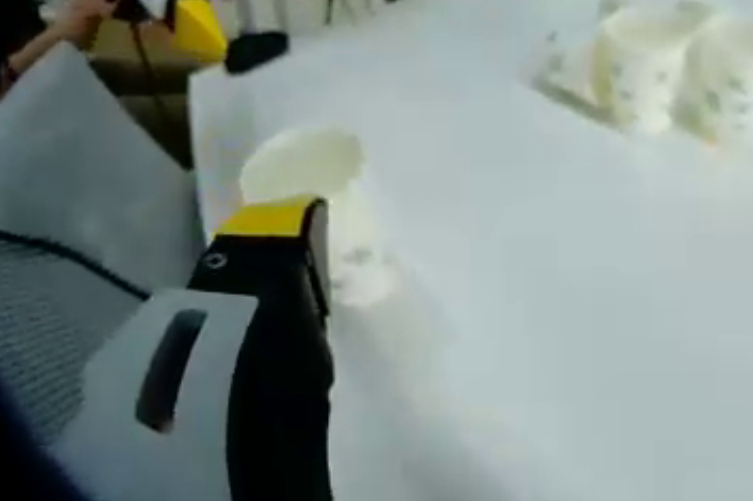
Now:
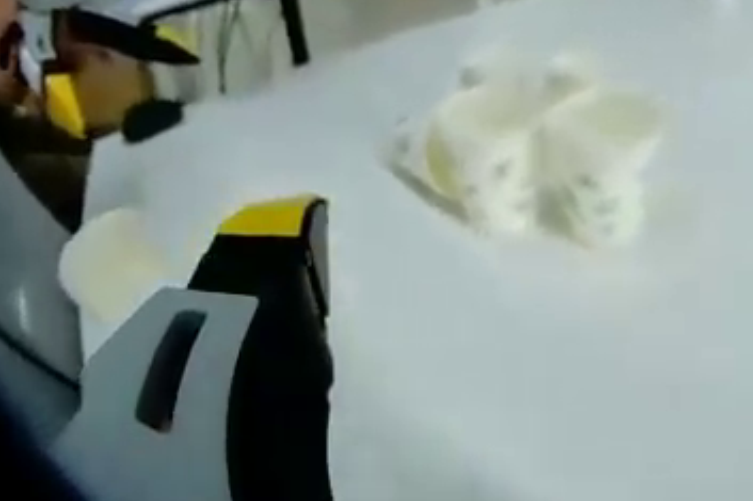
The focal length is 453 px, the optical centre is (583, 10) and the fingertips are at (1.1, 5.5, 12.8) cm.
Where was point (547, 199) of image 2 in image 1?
[682, 106]
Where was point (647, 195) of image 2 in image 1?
out of view
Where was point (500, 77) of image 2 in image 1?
[642, 2]
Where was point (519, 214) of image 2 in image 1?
[666, 116]
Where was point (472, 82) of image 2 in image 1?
[614, 6]
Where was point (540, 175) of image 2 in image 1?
[685, 84]
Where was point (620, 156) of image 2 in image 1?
out of view
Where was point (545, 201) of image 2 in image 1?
[680, 108]
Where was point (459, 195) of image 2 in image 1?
[613, 101]
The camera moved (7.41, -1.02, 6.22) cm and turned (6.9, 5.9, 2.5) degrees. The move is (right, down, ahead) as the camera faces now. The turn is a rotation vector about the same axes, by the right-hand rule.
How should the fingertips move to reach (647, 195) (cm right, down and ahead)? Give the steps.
Match in image 1: out of view, so can't triangulate
Depth ≈ 30.7 cm
Right of the camera ≈ 4.6 cm
Down from the camera ≈ 13.4 cm
Offset = (right, down, depth) − fingertips = (4.6, 13.4, 30.7) − (1.1, 5.5, 12.8) = (3.5, 7.9, 17.9) cm
Between the fingers? no
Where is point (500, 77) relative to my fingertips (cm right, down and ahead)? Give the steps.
Match in image 1: (642, 2)
Lens distortion: small
Without the rotation = (642, 2) rotated by (-6.9, -5.9, -2.5) degrees = (596, 55)
Disparity in x = 596 − 500 = 96 px
Pixels from centre = 596 − 583 = 13 px
Depth = (focal length × move right − pixels from centre × move ahead) ÷ disparity = (453 × 7.41 − 13 × 6.22) ÷ 96 = (3356.73 − 80.86) ÷ 96 = 3275.87 ÷ 96 = 34.1 cm
Right of the camera ≈ -6.4 cm
Down from the camera ≈ 5.2 cm
Offset = (right, down, depth) − fingertips = (-6.4, 5.2, 34.1) − (1.1, 5.5, 12.8) = (-7.5, -0.3, 21.3) cm
Between the fingers? no
